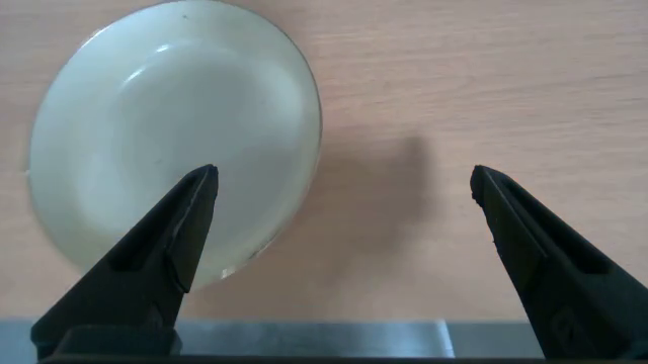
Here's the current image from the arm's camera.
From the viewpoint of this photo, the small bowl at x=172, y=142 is 185mm away.
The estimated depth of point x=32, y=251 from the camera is 173mm.
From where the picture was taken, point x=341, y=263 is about 163mm away.
